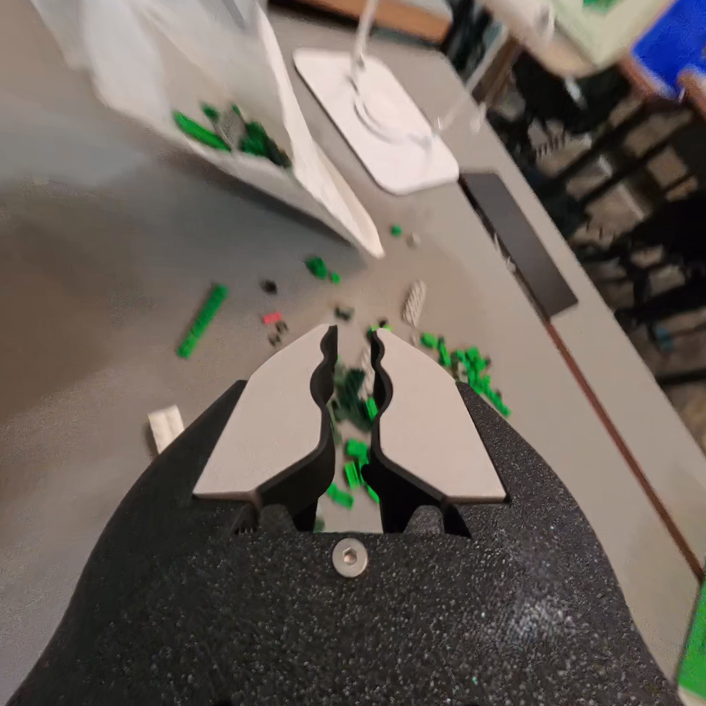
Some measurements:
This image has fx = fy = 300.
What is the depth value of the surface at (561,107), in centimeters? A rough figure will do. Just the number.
159
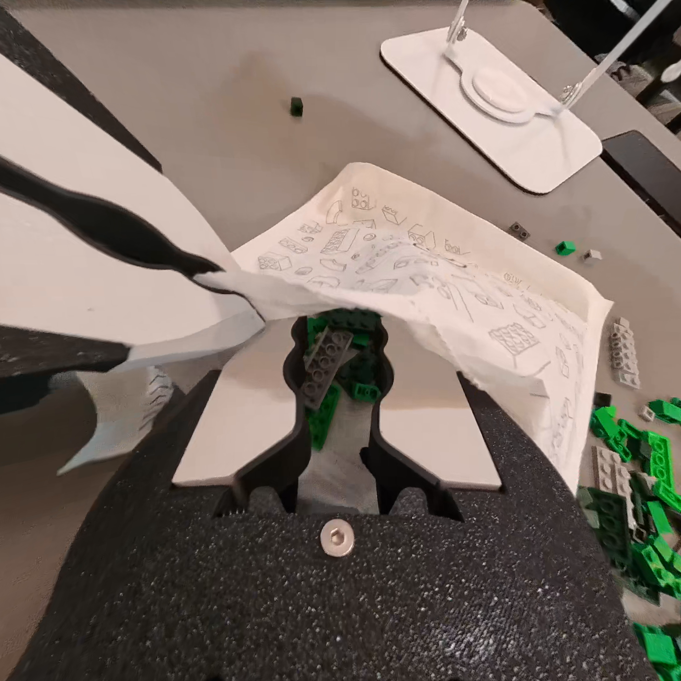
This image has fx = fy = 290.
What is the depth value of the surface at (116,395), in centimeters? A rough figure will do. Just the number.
13
